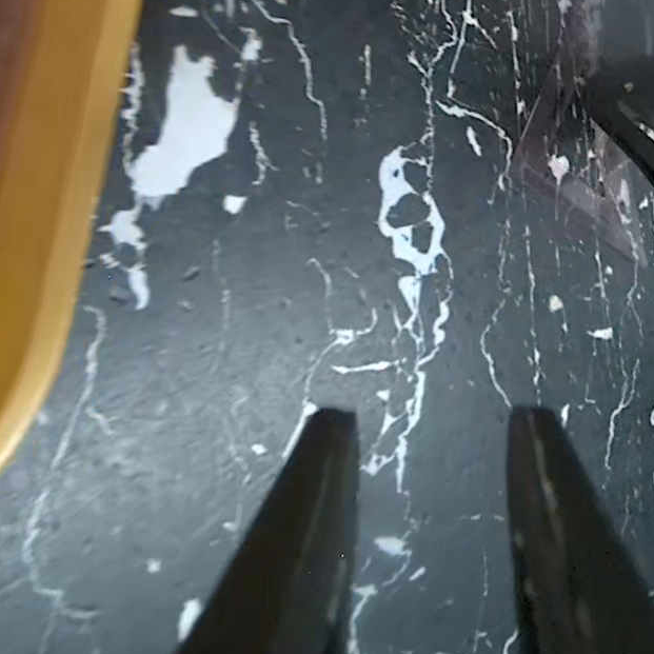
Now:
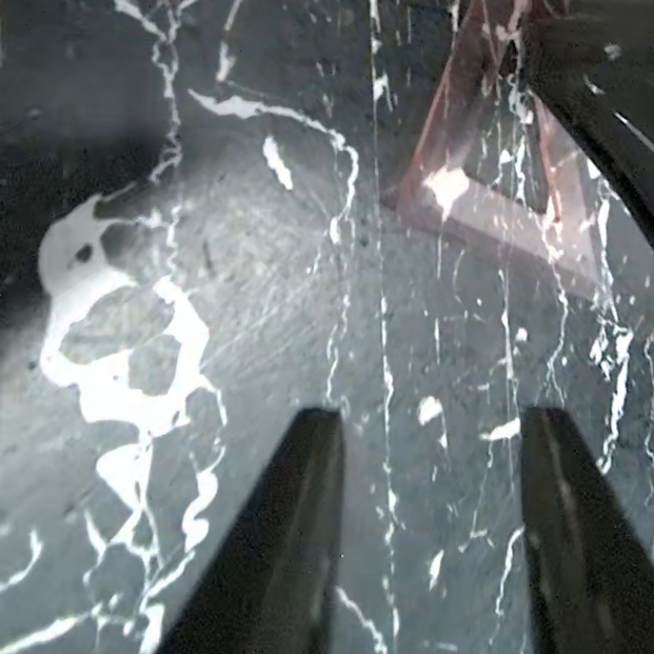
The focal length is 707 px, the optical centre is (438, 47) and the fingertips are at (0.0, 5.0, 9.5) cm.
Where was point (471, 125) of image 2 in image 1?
[568, 133]
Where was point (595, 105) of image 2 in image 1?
[626, 120]
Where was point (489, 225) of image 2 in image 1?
[583, 194]
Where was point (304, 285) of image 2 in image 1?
[488, 210]
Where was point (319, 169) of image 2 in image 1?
[493, 148]
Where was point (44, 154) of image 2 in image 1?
[383, 124]
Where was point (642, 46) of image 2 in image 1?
out of view
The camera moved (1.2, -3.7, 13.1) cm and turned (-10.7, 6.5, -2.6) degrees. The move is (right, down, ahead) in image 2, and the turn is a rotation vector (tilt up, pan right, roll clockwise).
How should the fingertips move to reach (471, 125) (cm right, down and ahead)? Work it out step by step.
In image 1: (568, 133)
Lens distortion: small
With the camera's turn undone = (568, 133) rotated by (10.7, -6.5, 2.6) degrees = (485, 4)
Parallax in y = 4 - 125 = -121 px
Pixels from centre = 4 - 47 = -43 px
Depth = (focal length · move down - pixels from centre · move ahead) / parallax = (707 · (-3.7) - (-43) · 13.1) / (-121) = (-2615.9 - (-563.3)) / (-121) = -2052.6 / (-121) = 17.0 cm
Right of the camera = (x - centre x) · depth / focal length = (471 - 438) · 17.0 / 707 = 0.8 cm
Down from the camera = (y - centre y) · depth / focal length = (125 - 47) · 17.0 / 707 = 1.9 cm
From the fingertips = (right, down, depth) - fingertips = (0.8, 1.9, 17.0) - (0.0, 5.0, 9.5) = (0.8, -3.1, 7.5) cm
Between the fingers? no
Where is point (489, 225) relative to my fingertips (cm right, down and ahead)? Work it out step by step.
In image 1: (583, 194)
Lens distortion: small
With the camera's turn undone = (583, 194) rotated by (10.7, -6.5, 2.6) degrees = (495, 63)
Parallax in y = 63 - 225 = -162 px
Pixels from centre = 63 - 47 = 16 px
Depth = (focal length · move down - pixels from centre · move ahead) / parallax = (707 · (-3.7) - 16 · 13.1) / (-162) = (-2615.9 - 209.6) / (-162) = -2825.5 / (-162) = 17.4 cm
Right of the camera ≈ 1.2 cm
Down from the camera ≈ 4.1 cm
From the fingertips = (right, down, depth) - fingertips = (1.2, 4.1, 17.4) - (0.0, 5.0, 9.5) = (1.2, -0.9, 7.9) cm
Between the fingers? no
